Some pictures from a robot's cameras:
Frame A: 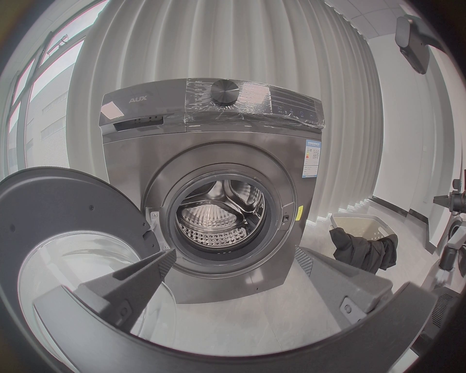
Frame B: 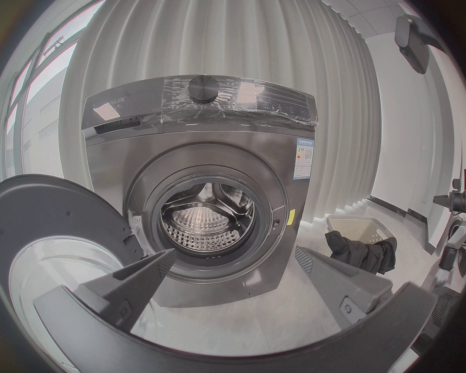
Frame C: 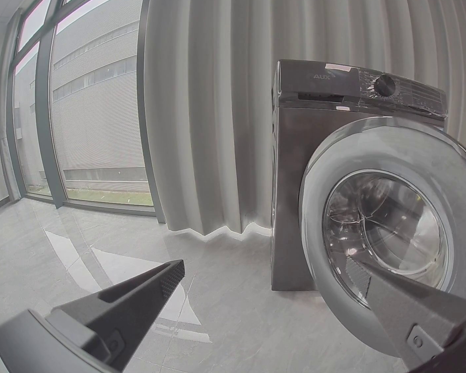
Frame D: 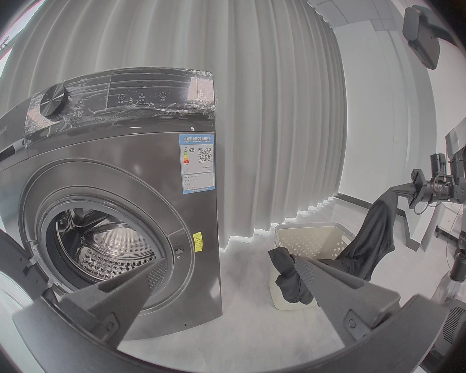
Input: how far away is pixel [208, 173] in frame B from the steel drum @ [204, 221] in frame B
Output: around 16.0 inches
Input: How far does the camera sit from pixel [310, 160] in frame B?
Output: around 12.3 inches
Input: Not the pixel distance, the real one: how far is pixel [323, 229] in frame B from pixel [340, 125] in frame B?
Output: around 36.9 inches
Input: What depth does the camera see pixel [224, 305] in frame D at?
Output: around 20.0 inches
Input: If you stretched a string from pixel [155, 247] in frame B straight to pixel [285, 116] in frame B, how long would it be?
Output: around 18.4 inches
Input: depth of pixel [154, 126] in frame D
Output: around 7.5 inches
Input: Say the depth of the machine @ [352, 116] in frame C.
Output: around 13.8 inches
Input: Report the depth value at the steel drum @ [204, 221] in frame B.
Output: around 23.9 inches
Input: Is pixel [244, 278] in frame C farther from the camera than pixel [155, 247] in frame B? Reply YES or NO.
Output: YES
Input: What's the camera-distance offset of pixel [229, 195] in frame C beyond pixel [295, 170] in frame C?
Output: around 20.3 inches
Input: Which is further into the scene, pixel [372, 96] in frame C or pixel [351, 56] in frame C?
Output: pixel [351, 56] in frame C
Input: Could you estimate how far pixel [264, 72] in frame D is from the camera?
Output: around 28.9 inches
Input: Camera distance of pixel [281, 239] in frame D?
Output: around 24.0 inches
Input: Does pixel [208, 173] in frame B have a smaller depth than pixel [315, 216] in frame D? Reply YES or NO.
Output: YES
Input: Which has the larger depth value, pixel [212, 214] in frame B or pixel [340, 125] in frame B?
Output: pixel [340, 125] in frame B
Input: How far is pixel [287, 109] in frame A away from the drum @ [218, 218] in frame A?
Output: around 22.1 inches
